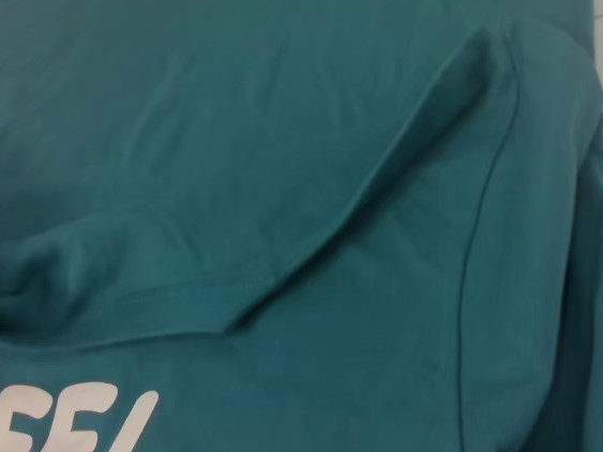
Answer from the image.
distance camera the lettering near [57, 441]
29.0 cm

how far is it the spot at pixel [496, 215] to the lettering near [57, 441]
21.3 cm

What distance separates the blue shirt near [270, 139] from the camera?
33.6 cm

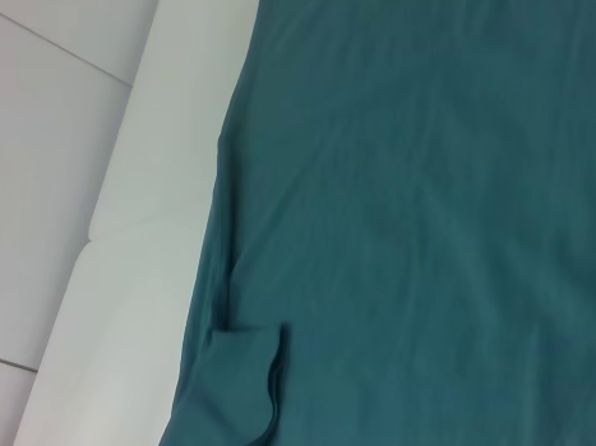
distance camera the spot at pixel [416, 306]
42.6 cm

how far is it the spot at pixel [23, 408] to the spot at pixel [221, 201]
39.4 cm

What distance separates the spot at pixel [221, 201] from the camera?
64.1 cm

